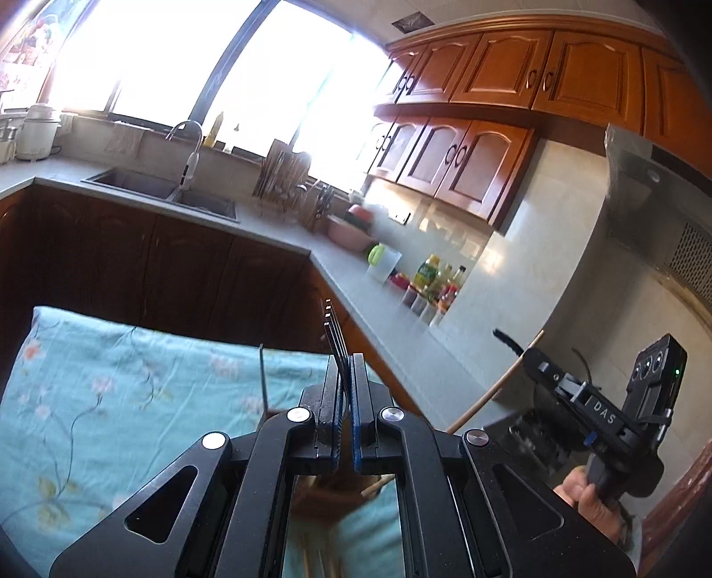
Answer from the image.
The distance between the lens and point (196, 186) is 51.7 in.
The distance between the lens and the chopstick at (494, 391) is 7.5 in.
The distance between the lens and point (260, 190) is 54.0 in.
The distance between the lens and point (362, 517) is 12.2 in.
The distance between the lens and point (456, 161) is 38.2 in.
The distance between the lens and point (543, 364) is 7.0 in.
